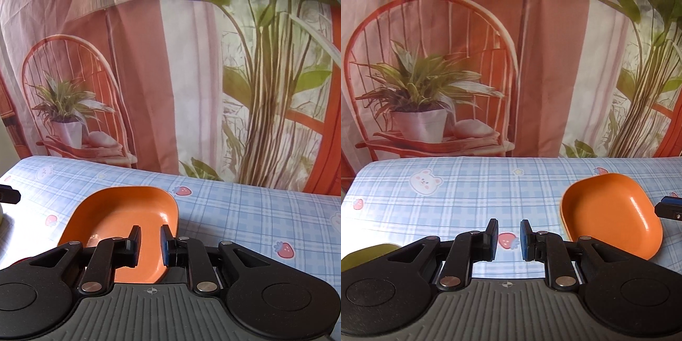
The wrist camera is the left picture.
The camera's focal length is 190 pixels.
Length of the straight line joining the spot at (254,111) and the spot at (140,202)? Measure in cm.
About 24.0 cm
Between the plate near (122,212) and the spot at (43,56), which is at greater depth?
The spot at (43,56)
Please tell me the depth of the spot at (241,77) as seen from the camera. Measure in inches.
About 11.1 in
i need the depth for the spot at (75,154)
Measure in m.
About 0.547 m
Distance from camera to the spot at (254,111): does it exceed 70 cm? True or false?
False
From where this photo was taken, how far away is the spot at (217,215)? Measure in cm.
About 27.1 cm
